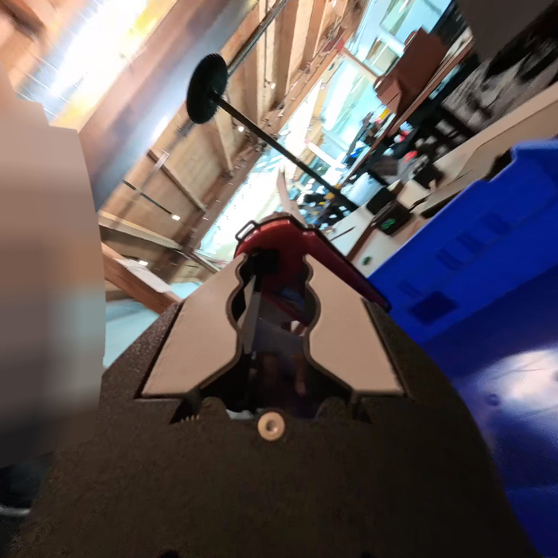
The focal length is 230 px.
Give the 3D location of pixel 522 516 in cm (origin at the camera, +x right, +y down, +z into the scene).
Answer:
(11.8, 11.4, 11.3)

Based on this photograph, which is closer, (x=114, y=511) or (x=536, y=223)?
(x=114, y=511)

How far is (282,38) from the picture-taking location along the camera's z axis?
4.785 m

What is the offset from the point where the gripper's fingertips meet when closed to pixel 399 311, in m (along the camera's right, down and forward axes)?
(0.141, 0.052, 0.121)

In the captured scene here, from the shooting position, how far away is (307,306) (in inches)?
4.45

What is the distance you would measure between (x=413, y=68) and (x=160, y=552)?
8.125 feet

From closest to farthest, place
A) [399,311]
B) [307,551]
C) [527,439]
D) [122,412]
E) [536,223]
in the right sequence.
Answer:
[307,551] < [122,412] < [527,439] < [536,223] < [399,311]

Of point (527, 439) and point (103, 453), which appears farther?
point (527, 439)

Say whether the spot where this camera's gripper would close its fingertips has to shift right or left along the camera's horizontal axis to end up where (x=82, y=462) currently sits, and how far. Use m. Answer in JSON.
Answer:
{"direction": "left", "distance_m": 0.042}

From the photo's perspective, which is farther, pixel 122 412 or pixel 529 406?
pixel 529 406

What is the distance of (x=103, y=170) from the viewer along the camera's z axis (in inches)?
78.72

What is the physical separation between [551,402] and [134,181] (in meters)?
4.521

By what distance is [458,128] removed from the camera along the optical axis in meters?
1.932

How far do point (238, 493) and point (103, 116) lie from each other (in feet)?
9.397

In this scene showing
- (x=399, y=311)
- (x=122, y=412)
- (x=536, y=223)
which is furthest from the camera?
(x=399, y=311)

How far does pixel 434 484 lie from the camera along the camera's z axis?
44 millimetres

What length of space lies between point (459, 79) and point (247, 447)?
2.117m

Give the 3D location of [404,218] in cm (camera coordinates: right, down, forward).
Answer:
(29.6, -14.1, 54.9)

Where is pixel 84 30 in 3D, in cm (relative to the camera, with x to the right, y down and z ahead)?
(-127.0, -161.9, 152.8)

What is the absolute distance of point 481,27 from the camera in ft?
0.799

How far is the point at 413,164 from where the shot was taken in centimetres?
362.8

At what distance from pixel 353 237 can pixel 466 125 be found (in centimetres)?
200.1

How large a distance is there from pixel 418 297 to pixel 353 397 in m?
0.237

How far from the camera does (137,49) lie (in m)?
1.882

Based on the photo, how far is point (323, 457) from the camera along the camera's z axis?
47mm

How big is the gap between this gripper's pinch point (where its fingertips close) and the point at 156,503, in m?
0.126

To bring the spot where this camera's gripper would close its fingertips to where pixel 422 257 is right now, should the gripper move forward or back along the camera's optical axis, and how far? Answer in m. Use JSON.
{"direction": "forward", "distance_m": 0.087}
